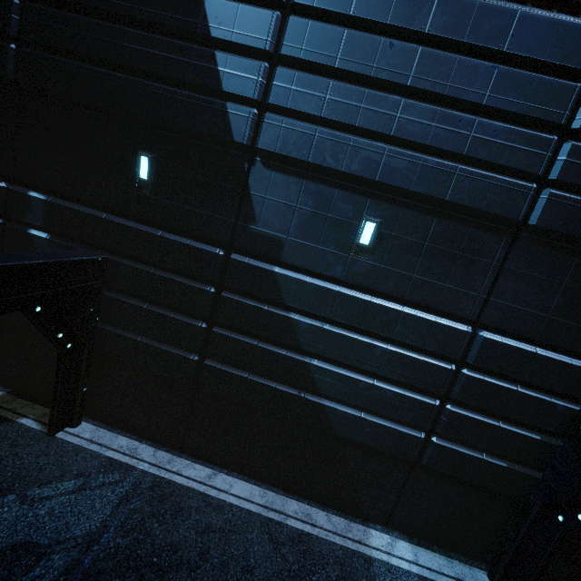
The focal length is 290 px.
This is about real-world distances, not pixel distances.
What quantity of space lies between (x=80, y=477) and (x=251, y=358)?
4834mm

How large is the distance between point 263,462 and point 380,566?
3.56 metres

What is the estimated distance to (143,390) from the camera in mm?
8094

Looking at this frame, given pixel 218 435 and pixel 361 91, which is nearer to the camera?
pixel 361 91

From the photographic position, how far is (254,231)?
6.92 m

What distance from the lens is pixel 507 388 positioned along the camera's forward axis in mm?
6562

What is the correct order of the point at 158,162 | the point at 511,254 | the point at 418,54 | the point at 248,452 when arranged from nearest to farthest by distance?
1. the point at 418,54
2. the point at 511,254
3. the point at 158,162
4. the point at 248,452

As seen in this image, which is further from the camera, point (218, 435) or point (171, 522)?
point (218, 435)

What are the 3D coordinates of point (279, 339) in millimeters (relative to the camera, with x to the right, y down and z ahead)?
(-277, 1184, 7082)

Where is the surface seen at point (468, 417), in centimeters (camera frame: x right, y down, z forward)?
(417, 296, 679)

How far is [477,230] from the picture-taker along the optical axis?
20.6 feet

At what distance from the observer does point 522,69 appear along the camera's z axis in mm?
5688

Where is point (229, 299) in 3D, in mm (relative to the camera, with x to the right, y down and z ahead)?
(-1492, 210, 7074)

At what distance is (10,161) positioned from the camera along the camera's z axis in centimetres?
745

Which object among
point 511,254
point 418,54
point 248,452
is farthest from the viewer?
point 248,452

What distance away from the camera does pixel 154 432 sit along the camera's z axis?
828 centimetres

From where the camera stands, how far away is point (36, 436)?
7.52 metres

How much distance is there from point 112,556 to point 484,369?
28.2ft

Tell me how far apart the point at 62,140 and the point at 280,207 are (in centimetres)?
571

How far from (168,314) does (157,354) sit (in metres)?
1.15

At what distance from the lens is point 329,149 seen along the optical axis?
20.3ft

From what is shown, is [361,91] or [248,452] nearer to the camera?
[361,91]

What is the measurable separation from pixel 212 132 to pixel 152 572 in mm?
8966
